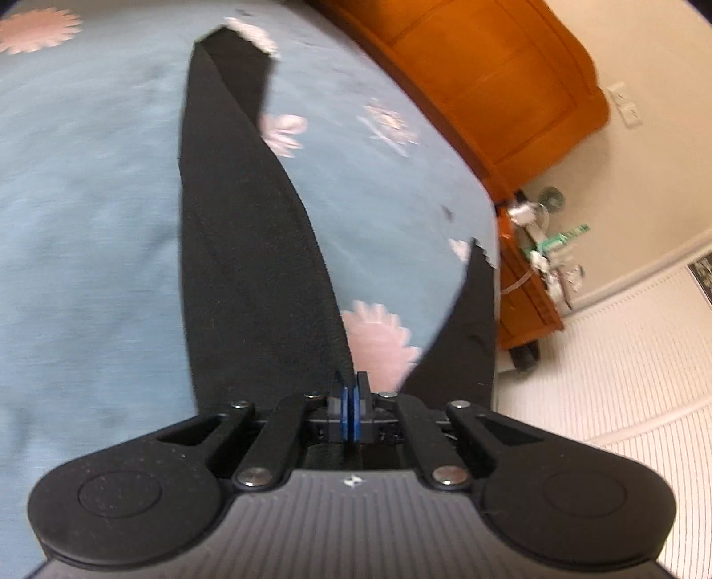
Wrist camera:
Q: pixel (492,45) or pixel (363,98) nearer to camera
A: Pixel (363,98)
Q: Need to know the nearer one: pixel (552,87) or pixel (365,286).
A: Pixel (365,286)
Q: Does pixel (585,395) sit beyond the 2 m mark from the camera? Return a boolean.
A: False
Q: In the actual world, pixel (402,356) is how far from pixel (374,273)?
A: About 0.098 m
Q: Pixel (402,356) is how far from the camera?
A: About 0.346 m
